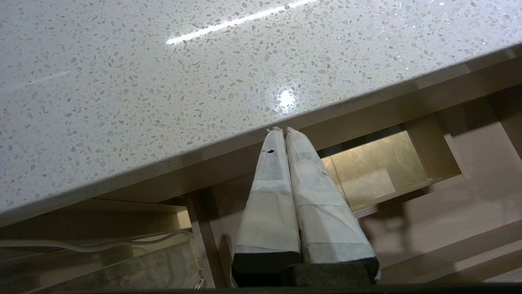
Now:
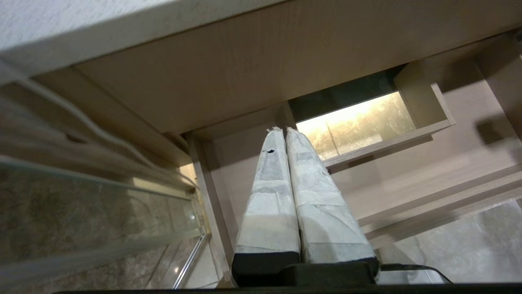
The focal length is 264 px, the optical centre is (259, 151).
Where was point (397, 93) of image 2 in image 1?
[405, 132]
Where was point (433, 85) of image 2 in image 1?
[446, 136]
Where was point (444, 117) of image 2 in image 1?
[459, 172]
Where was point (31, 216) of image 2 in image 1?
out of view
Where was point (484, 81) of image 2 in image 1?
[498, 123]
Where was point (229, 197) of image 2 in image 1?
[229, 249]
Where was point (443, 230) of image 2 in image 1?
hidden
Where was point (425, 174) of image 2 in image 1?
[435, 225]
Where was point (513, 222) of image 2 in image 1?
out of view
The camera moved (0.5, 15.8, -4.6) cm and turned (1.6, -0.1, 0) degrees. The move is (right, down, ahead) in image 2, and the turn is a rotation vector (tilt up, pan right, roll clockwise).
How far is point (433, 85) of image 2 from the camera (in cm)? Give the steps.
Same point in image 1: (446, 136)
Lens distortion: small
With the camera's turn undone = (446, 136) rotated by (-1.6, 0.1, 0) degrees = (446, 143)
Shift in y = 143 - 85 = 58 px
Pixels from centre = 143 - 151 = -8 px
Depth = (focal length × move down - pixels from centre × move ahead) / shift = (264 × 15.8 - (-8) × (-4.6)) / 58 = (4171.2 - 36.8) / 58 = 4134.4 / 58 = 71.3 cm
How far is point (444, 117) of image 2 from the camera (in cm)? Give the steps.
Same point in image 1: (459, 172)
Lens distortion: small
With the camera's turn undone = (459, 172) rotated by (-1.6, 0.1, 0) degrees = (460, 179)
Shift in y = 179 - 117 = 62 px
Pixels from centre = 179 - 151 = 28 px
Depth = (focal length × move down - pixels from centre × move ahead) / shift = (264 × 15.8 - 28 × (-4.6)) / 62 = (4171.2 - (-128.8)) / 62 = 4300 / 62 = 69.4 cm
